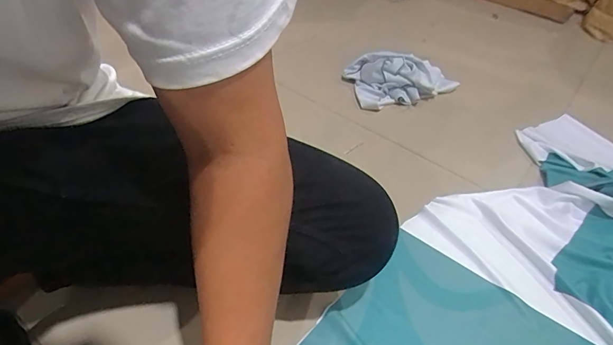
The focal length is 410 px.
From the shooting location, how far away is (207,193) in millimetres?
314

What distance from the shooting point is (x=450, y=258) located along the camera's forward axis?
22.96 inches

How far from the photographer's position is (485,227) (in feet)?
2.073

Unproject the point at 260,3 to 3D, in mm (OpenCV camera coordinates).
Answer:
(-29, -106, 261)

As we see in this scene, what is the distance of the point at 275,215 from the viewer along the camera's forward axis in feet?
1.054

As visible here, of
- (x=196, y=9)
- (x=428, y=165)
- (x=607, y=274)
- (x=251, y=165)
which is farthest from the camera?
(x=428, y=165)

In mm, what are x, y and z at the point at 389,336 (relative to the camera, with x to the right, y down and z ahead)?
(97, 191, 483)

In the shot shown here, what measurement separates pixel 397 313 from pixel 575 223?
1.145 ft

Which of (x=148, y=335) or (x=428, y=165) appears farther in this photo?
(x=428, y=165)

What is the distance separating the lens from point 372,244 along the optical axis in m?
0.416

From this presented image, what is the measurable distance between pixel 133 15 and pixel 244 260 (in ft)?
0.609

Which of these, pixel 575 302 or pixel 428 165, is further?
pixel 428 165

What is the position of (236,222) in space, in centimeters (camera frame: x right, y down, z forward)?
(-5.2, 3.7, 31.1)

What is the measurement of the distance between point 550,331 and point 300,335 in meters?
0.308

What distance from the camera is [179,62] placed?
247 millimetres

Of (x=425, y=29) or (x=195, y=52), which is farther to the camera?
(x=425, y=29)

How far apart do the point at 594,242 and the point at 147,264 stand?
0.639 metres

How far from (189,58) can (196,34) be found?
1.5 cm

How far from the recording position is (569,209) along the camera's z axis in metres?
0.658

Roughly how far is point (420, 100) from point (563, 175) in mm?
300

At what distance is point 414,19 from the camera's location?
4.096ft

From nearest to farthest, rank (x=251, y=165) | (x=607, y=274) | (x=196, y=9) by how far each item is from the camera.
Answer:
(x=196, y=9) < (x=251, y=165) < (x=607, y=274)

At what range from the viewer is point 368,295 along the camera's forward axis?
525 millimetres
